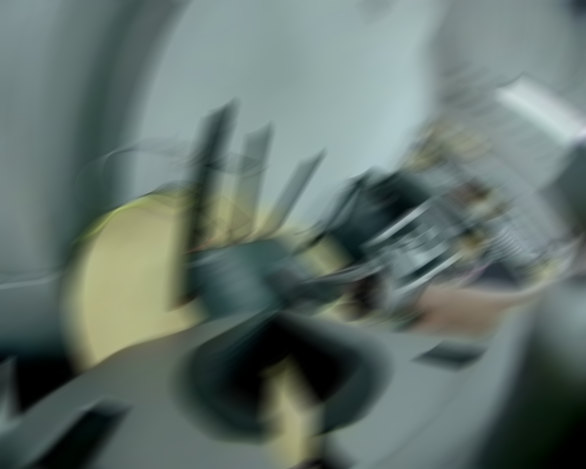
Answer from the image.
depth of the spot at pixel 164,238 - 23.6 centimeters
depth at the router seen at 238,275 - 22.3 centimeters
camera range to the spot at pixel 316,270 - 27.3 centimeters
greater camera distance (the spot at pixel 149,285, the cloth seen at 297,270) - the cloth seen at 297,270
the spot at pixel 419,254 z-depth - 14.1 centimeters
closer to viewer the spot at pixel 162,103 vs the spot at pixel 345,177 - the spot at pixel 162,103
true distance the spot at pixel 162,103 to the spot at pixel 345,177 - 90.8 centimeters
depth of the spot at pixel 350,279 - 19.9 centimeters
